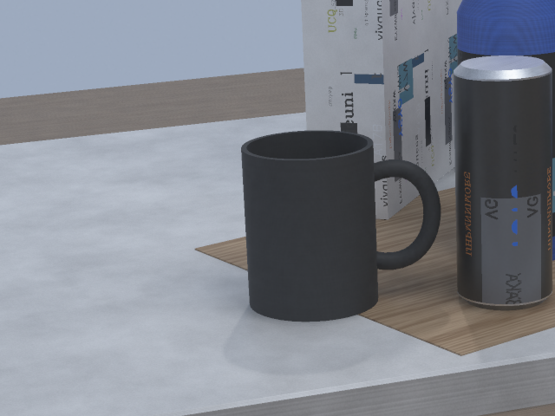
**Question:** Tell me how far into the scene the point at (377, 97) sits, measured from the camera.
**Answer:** about 105.2 cm

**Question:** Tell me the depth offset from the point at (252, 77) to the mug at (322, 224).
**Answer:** about -466.9 cm

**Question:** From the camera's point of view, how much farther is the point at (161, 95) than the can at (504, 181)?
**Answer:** about 443.6 cm

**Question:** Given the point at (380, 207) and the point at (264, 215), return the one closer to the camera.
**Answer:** the point at (264, 215)

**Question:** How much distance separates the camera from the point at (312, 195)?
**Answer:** about 86.5 cm

